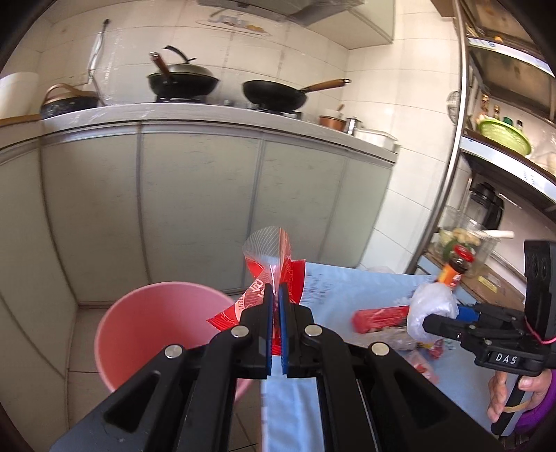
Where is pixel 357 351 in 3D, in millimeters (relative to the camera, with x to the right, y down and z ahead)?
(32, 45, 72)

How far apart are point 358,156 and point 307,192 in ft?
1.005

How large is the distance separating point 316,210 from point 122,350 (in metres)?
0.846

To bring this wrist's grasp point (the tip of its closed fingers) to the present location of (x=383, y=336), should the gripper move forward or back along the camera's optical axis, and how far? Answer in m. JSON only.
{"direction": "forward", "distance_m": 0.119}

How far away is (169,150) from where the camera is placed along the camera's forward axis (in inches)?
21.36

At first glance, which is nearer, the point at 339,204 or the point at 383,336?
the point at 383,336

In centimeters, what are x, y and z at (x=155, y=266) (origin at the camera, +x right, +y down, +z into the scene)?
(-44.9, 11.3, 69.6)

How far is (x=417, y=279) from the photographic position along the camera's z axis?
45.3 centimetres

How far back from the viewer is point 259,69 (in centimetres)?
96.8

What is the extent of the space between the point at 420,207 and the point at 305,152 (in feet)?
2.166

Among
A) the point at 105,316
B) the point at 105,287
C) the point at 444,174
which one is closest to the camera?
the point at 105,316

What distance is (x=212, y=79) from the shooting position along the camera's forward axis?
26.30 inches

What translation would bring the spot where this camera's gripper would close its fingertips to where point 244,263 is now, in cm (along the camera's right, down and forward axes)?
(-13.6, 7.9, 74.6)

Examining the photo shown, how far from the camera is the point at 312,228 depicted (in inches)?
37.53

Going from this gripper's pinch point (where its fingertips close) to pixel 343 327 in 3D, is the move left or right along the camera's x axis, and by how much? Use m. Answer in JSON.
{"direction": "right", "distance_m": 0.106}

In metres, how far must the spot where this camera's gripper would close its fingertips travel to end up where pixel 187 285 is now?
0.240

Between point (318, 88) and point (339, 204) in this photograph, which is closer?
point (318, 88)

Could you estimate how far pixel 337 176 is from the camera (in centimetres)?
87.5

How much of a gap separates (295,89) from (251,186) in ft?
1.537

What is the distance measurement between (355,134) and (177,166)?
96.9 cm

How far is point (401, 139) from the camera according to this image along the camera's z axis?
937mm

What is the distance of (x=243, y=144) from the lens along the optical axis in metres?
0.639

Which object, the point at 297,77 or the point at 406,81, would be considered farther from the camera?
the point at 297,77

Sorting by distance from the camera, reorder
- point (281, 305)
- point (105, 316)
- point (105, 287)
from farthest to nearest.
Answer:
point (105, 287)
point (105, 316)
point (281, 305)

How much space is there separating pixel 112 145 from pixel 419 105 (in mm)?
1339

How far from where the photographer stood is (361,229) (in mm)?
1130

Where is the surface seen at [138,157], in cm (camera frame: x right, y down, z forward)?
(-40.6, -23.2, 50.5)
